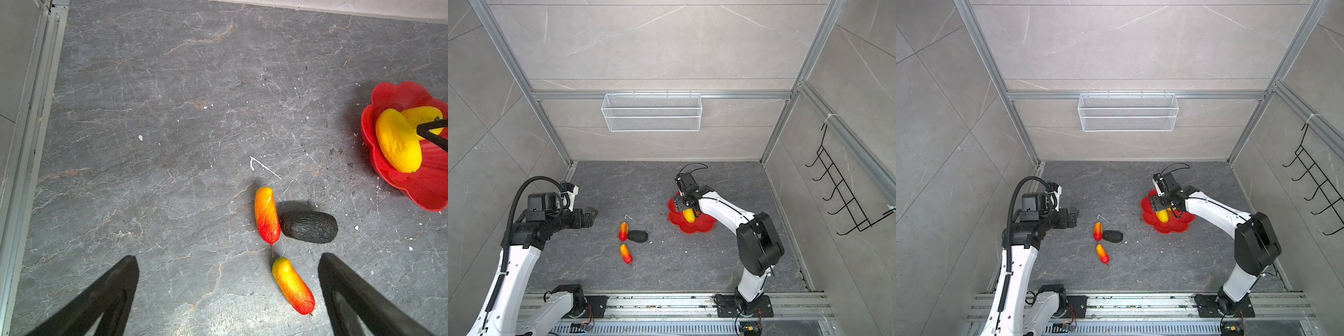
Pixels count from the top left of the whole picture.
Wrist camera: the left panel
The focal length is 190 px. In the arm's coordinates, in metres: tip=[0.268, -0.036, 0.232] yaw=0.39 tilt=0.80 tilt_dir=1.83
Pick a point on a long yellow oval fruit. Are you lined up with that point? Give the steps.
Long yellow oval fruit: pixel (397, 142)
Spot straight below the gripper: (209, 243)
Gap right in the image ≈ 0.350 m
Gap up in the image ≈ 0.165 m
Image right, in the arm's axes = (cos(yaw), sin(yaw)) = (cos(0.39), sin(0.39)) = (0.925, 0.380)
Image up, in the arm's axes = (-sin(yaw), cos(yaw)) = (-0.380, 0.925)
Move = gap right × image right + gap up × image up = 0.350 × (0.925, 0.380) + 0.165 × (-0.380, 0.925) = (0.261, 0.286) m
Target = tip + move = (0.268, -0.036) + (0.261, 0.286) = (0.529, 0.250) m
Distance to move = √(0.261² + 0.286²) = 0.387 m
Lined up (within 0.02 m)? 0.387 ≥ 0.02, so no
